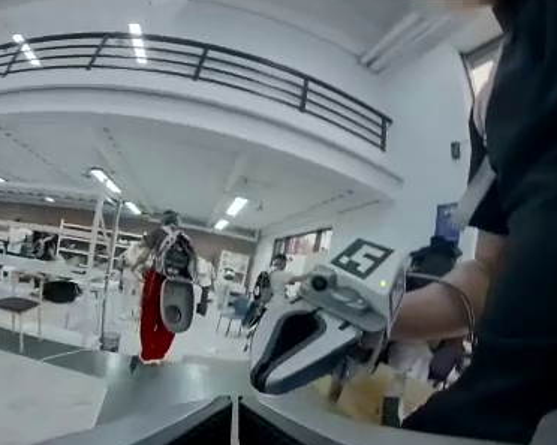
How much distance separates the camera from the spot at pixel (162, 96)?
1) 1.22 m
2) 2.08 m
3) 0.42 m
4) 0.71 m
2)

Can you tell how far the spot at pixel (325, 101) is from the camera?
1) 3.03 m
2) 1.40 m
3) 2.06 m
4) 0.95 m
1)

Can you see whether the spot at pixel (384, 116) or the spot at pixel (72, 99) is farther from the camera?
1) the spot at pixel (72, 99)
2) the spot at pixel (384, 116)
2)

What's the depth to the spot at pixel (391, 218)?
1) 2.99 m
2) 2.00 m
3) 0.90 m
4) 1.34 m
1)

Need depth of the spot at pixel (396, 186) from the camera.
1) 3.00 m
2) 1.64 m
1)

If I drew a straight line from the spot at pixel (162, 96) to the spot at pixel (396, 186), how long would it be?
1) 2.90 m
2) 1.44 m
1)

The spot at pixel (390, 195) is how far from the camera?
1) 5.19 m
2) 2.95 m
2)

